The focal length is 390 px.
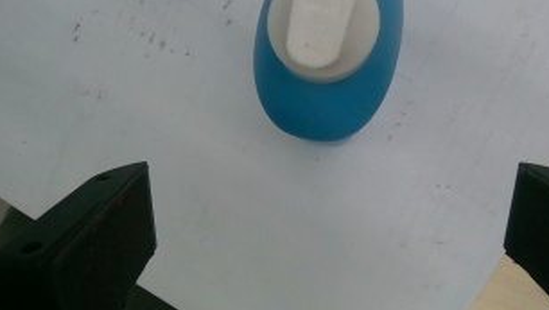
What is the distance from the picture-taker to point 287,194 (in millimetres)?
307

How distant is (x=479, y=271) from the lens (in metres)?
0.28

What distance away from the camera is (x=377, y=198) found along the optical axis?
296 millimetres

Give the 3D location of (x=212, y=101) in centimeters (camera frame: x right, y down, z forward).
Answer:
(-4.9, -4.3, 31.3)

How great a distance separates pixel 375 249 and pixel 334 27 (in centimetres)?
23.0

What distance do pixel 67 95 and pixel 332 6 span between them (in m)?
0.30

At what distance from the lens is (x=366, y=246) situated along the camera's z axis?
0.30 meters

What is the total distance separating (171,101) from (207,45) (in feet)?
0.17

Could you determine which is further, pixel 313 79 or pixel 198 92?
pixel 198 92

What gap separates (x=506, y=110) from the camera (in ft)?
0.91

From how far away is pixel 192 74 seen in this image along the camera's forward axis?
1.034ft

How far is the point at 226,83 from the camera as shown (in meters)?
0.31

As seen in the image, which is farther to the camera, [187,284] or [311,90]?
[187,284]

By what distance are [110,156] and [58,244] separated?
0.28 metres

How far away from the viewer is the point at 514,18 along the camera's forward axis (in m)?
0.28

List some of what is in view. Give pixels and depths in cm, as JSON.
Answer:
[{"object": "bottle", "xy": [323, 106], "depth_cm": 13.5}]

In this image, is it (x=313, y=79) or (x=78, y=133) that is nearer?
(x=313, y=79)

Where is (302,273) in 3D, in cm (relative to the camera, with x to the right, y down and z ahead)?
(2.2, 9.3, 30.7)
